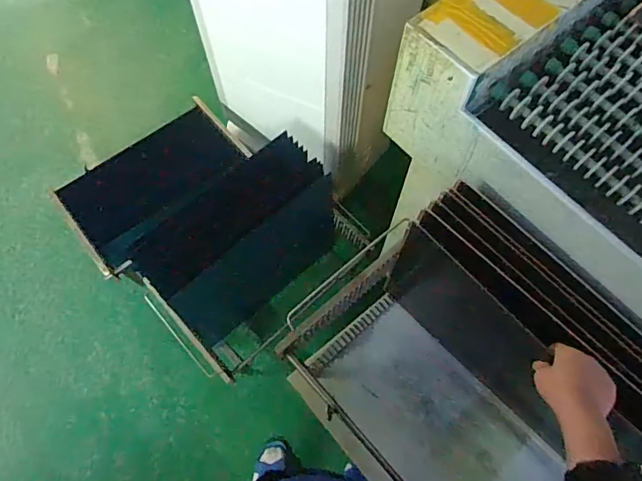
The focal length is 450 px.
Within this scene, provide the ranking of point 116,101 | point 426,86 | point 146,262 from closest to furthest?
point 426,86, point 146,262, point 116,101

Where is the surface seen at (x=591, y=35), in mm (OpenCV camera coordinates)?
(469, -355, 787)

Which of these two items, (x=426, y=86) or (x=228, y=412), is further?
(x=228, y=412)

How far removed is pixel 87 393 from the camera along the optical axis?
1.471 m

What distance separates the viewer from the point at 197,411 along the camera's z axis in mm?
1444

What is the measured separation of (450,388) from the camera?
39.73 inches

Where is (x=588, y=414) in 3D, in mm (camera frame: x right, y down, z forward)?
(319, 208, 541)

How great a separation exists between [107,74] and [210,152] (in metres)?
0.965

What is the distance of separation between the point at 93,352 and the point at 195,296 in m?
0.394

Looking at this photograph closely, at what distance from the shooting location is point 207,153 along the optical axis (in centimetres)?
154.9

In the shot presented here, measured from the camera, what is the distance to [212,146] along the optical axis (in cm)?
154.3

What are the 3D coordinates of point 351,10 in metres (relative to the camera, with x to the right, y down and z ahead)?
(0.065, -0.497, 0.979)

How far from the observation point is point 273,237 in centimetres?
149.1

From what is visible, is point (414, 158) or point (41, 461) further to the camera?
point (41, 461)

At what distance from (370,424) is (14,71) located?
6.602 ft

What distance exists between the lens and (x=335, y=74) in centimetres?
116.0

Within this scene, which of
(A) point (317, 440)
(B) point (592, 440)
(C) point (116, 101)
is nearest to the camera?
(B) point (592, 440)

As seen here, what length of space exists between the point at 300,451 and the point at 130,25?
2.042m

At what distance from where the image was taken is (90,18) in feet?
7.290

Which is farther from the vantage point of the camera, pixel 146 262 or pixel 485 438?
pixel 146 262

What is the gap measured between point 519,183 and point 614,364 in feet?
0.962

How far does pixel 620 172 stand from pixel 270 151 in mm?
1006

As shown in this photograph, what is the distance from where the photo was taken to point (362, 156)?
1.811 meters
